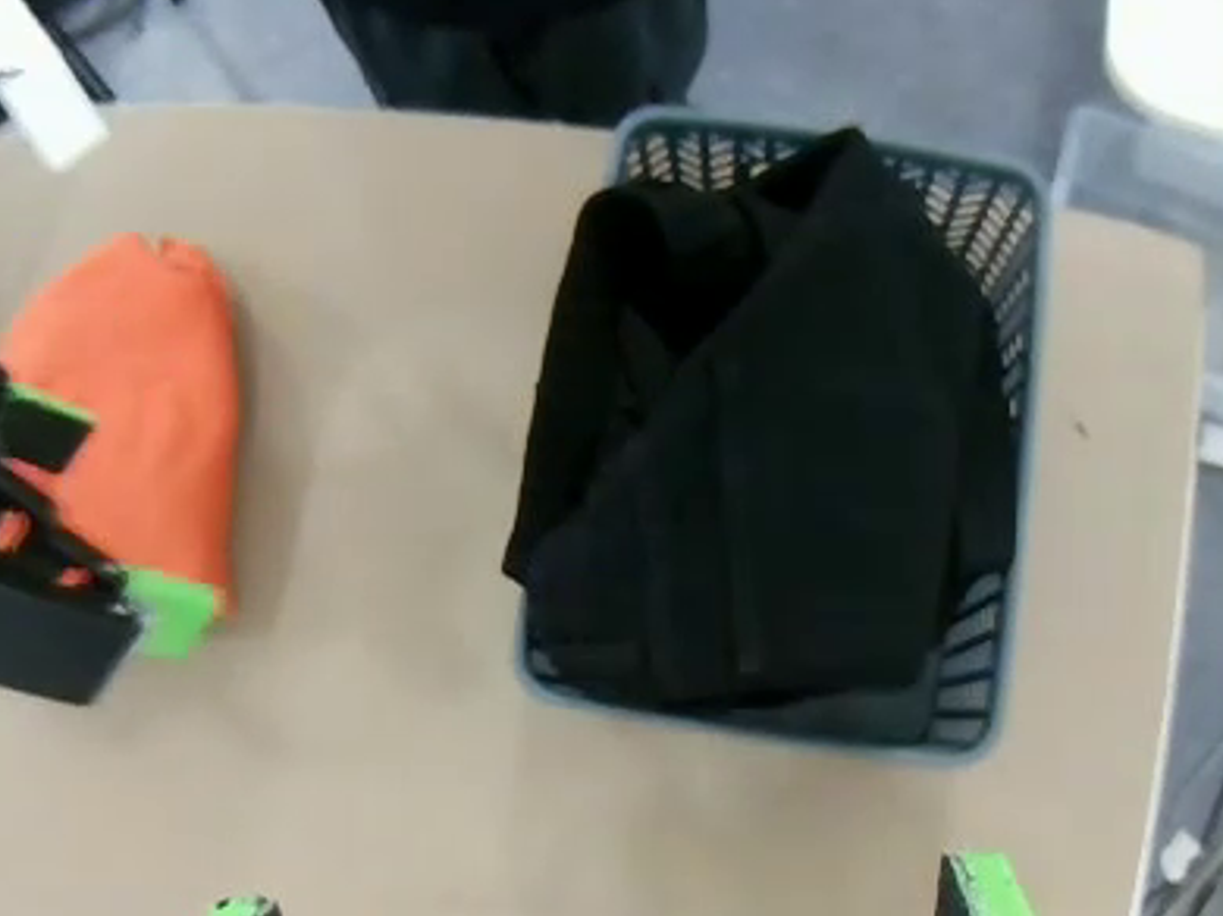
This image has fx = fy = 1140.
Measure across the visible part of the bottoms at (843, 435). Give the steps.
Real size ≈ 22.2 cm
Opposite edges: (536, 393), (1017, 460)
Apparent size = sqrt((1017 - 536)^2 + (460 - 393)^2) = 486 px
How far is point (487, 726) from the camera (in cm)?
62.9
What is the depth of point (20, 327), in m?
0.616
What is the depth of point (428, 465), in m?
0.653
